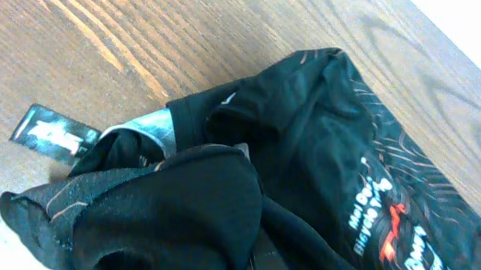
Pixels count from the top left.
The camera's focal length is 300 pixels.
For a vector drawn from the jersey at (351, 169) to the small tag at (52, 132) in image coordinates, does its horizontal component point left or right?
Left.

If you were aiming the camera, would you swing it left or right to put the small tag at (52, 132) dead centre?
Left.

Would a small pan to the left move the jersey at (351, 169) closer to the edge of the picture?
Yes.

